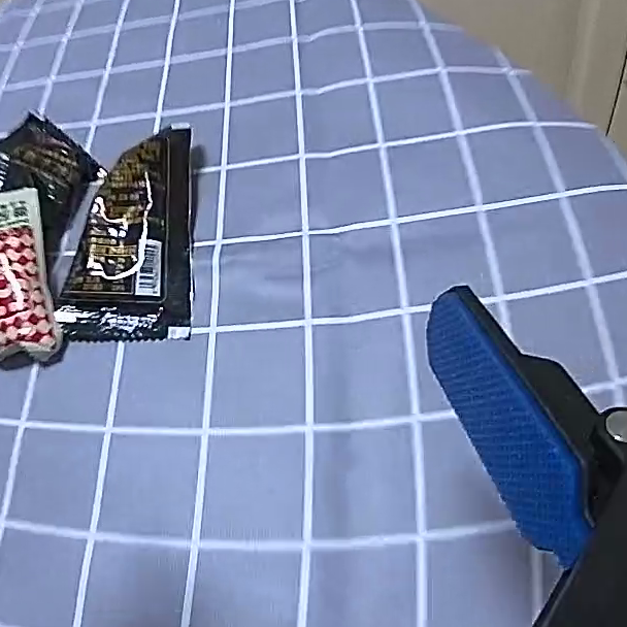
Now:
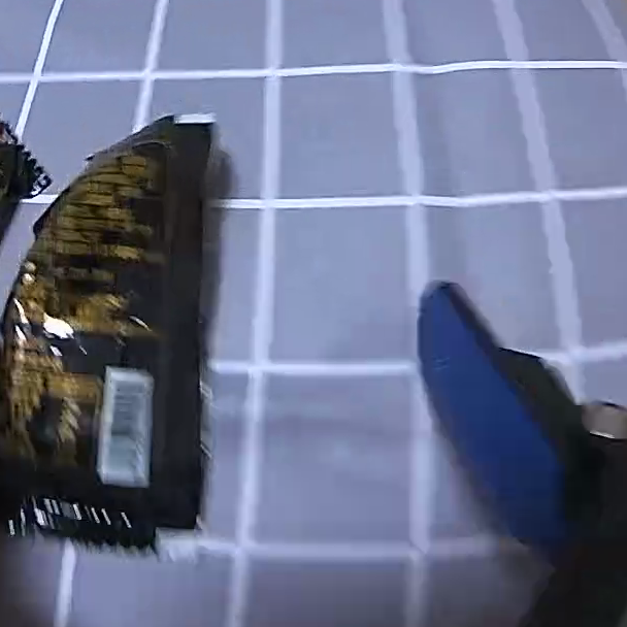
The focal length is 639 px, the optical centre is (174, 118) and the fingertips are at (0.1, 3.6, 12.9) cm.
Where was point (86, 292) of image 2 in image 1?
[127, 206]
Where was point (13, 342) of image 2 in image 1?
[90, 234]
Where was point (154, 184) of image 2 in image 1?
[159, 153]
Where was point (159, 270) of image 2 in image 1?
[164, 193]
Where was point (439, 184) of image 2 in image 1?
[321, 146]
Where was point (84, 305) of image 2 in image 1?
[126, 212]
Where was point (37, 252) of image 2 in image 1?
[102, 190]
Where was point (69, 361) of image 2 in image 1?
[119, 238]
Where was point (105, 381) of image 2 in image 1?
[138, 247]
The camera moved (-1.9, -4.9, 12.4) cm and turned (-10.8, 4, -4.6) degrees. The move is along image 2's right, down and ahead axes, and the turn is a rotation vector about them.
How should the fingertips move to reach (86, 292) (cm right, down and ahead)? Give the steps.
Match in image 1: (127, 206)
Lens distortion: small
Without the rotation = (127, 206) rotated by (10.8, -4, 4.6) degrees = (80, 79)
Shift in y = 79 - 292 = -213 px
Pixels from centre = 79 - 118 = -39 px
Depth = (focal length * move down - pixels from centre * move ahead) / shift = (639 * (-4.9) - (-39) * 12.4) / (-213) = (-3131.1 - (-483.6)) / (-213) = -2647.5 / (-213) = 12.4 cm
Right of the camera ≈ -1.8 cm
Down from the camera ≈ 3.5 cm
From the fingertips = (right, down, depth) - fingertips = (-1.8, 3.5, 12.4) - (0.1, 3.6, 12.9) = (-1.9, -0.1, -0.5) cm
Between the fingers? yes
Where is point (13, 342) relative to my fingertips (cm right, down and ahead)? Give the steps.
Match in image 1: (90, 234)
Lens distortion: noticeable, but triangulation still works here
Without the rotation = (90, 234) rotated by (10.8, -4, 4.6) degrees = (41, 104)
Shift in y = 104 - 342 = -238 px
Pixels from centre = 104 - 118 = -14 px
Depth = (focal length * move down - pixels from centre * move ahead) / shift = (639 * (-4.9) - (-14) * 12.4) / (-238) = (-3131.1 - (-173.6)) / (-238) = -2957.5 / (-238) = 12.4 cm
Right of the camera ≈ -3.3 cm
Down from the camera ≈ 4.7 cm
From the fingertips = (right, down, depth) - fingertips = (-3.3, 4.7, 12.4) - (0.1, 3.6, 12.9) = (-3.4, 1.1, -0.5) cm
Between the fingers? maybe
